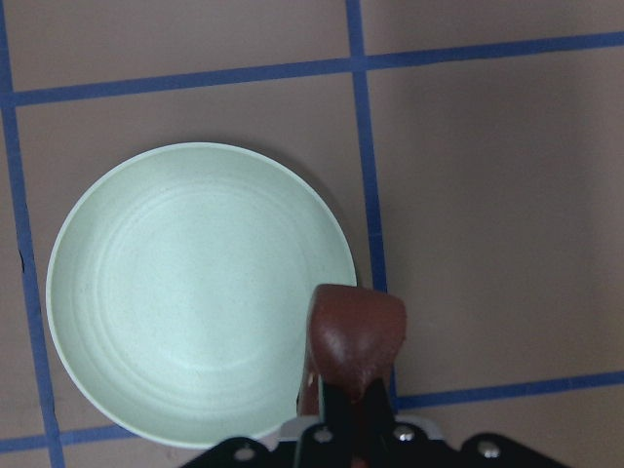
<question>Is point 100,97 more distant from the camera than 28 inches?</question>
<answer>No</answer>
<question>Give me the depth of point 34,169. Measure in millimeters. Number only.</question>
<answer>311</answer>
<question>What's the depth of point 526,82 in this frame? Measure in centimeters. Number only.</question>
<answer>31.3</answer>
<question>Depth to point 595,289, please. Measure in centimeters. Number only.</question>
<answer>32.1</answer>
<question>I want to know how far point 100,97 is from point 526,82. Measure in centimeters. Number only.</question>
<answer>29.4</answer>
